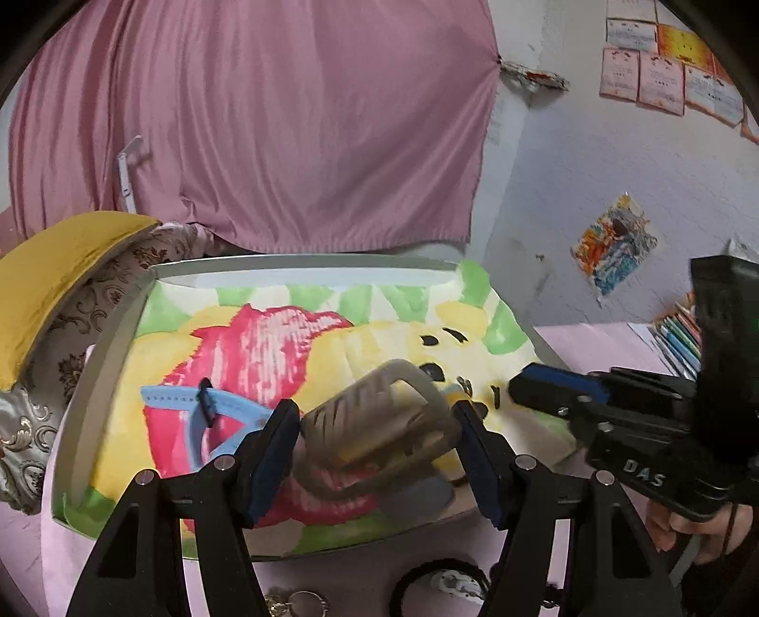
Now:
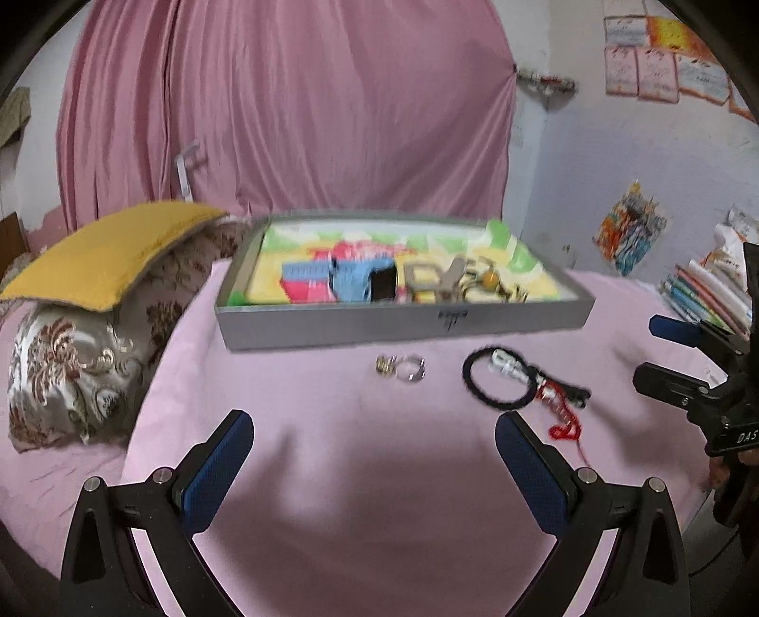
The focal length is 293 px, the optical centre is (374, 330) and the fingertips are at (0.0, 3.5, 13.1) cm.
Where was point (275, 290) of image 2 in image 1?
[138, 428]
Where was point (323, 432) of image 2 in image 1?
out of view
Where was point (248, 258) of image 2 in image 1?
[115, 350]
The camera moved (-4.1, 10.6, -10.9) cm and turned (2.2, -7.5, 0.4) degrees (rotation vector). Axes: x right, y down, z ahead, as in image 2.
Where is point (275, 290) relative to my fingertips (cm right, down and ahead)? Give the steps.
In image 1: (138, 428)
Lens distortion: too large to triangulate
Depth by eye ≈ 25.8 cm
Right of the camera ≈ -9.2 cm
Down from the camera ≈ -3.7 cm
Offset = (right, down, depth) - fingertips = (-9.2, -3.7, 25.8) - (0.0, 3.5, 13.1) = (-9.2, -7.2, 12.7) cm
Between the fingers? no
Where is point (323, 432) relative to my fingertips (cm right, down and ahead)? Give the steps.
In image 1: out of view, so can't triangulate
Depth by eye ≈ 15.1 cm
Right of the camera ≈ -2.8 cm
Down from the camera ≈ 5.5 cm
Offset = (right, down, depth) - fingertips = (-2.8, 5.5, 15.1) - (0.0, 3.5, 13.1) = (-2.8, 2.0, 2.0) cm
Between the fingers? no
